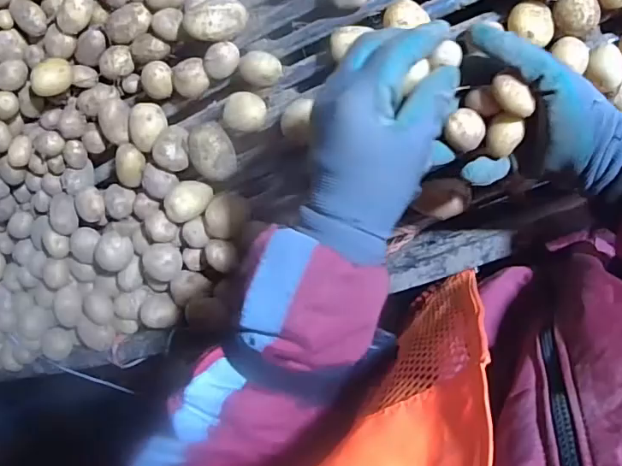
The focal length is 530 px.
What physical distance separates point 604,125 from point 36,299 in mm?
725

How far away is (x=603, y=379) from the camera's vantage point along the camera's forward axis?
19.4 centimetres

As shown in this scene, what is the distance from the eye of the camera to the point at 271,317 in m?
0.325

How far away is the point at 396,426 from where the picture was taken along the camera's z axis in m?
0.252

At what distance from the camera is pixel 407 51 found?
0.310 m

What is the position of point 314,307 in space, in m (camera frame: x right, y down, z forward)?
(0.002, 0.045, 0.317)

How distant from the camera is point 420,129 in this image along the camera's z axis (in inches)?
12.42

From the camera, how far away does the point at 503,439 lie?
19.5 centimetres

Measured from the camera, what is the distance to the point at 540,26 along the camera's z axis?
397mm

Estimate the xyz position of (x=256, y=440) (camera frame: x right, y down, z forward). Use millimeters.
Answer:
(-37, 140, 334)

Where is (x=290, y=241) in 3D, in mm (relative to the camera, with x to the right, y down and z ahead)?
(-12, 5, 322)

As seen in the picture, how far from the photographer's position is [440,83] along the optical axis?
326mm

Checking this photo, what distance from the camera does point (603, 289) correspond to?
0.260 metres
